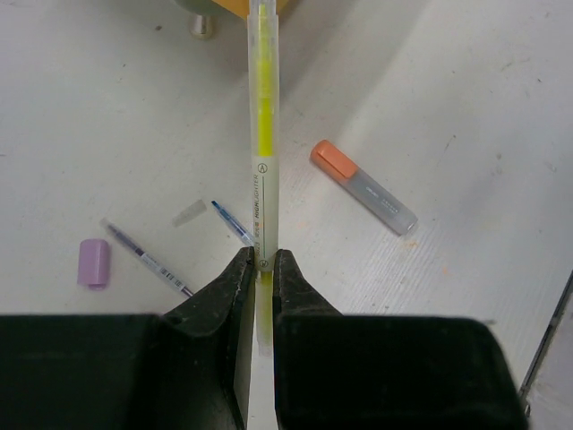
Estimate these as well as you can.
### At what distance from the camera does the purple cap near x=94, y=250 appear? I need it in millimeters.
I'd say 309 millimeters.

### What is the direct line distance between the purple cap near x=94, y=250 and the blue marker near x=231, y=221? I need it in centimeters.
The distance is about 12 centimeters.

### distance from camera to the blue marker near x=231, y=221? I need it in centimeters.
The blue marker near x=231, y=221 sits about 33 centimeters away.

